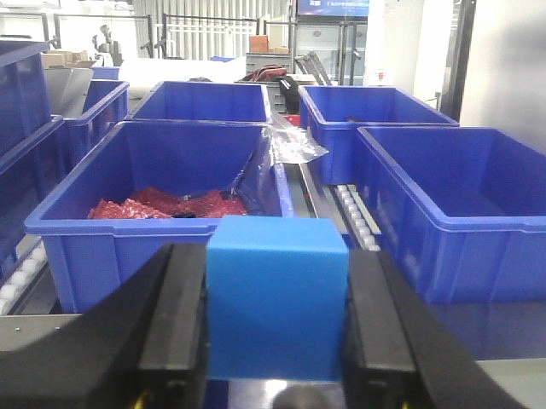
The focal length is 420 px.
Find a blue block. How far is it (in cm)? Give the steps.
Pixel: (277, 306)
Edges: (275, 378), (278, 216)
Apparent size = sqrt((278 - 275)^2 + (378 - 216)^2) = 162 px
Actual size: about 4.2 cm
Distance from the camera = focal length * actual size / apparent size = 420 * 4.2 / 162 = 10.9 cm
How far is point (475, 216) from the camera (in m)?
0.934
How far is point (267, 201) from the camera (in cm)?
76.8
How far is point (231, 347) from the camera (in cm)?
10.6
